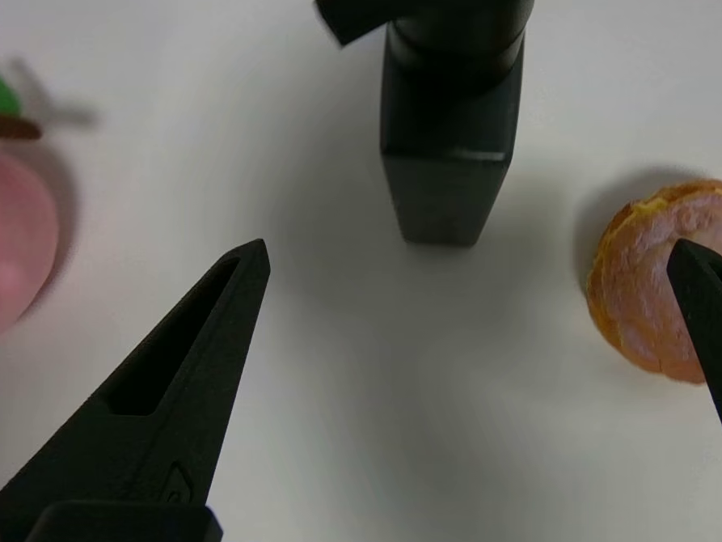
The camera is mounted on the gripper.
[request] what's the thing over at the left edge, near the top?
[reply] it's a pink, rounded object with a brown stem and a bit of green, like a toy fruit.
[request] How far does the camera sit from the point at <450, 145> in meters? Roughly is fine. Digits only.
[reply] 0.13
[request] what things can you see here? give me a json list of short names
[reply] ["pink round object with a brown stem and green leaf", "black object with a tapered end", "round orange-brown pastry-like item", "black gripper fingers", "white surface"]
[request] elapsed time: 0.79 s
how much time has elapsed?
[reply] 0.79 s have elapsed.
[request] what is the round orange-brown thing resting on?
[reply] on the white surface
